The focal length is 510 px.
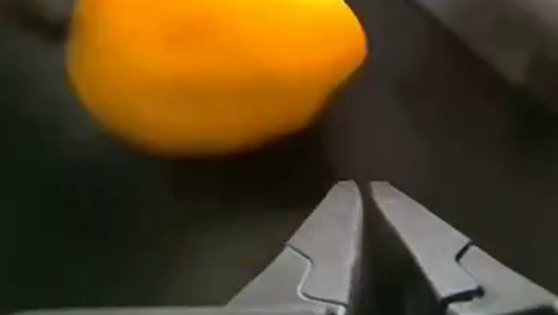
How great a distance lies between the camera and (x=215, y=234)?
0.141 m

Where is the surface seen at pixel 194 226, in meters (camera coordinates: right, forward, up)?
(-0.023, 0.143, -0.019)

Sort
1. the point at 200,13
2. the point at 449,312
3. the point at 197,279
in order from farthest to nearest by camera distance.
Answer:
the point at 197,279 → the point at 200,13 → the point at 449,312

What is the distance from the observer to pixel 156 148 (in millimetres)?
132

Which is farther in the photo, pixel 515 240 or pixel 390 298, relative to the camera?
pixel 515 240

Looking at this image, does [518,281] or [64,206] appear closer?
[518,281]

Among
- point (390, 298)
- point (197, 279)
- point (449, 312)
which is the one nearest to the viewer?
point (449, 312)

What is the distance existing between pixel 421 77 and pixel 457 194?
4.4cm

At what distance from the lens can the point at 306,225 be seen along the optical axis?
0.083 m

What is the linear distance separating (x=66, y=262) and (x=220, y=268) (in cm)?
4.3

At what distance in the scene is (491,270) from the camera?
67 mm

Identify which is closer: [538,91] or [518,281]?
[518,281]

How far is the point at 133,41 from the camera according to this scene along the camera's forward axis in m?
0.114

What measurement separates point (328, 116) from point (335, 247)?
87 millimetres

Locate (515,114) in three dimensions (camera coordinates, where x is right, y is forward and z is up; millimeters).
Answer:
(71, 146, 13)

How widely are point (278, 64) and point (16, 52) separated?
0.130m

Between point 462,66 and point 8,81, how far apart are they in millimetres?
160

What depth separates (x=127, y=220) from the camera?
0.484 ft

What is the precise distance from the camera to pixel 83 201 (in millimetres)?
154

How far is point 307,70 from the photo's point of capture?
0.119 m

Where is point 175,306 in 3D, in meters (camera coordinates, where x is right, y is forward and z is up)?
(-0.025, 0.132, -0.037)

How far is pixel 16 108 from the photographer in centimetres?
18.0
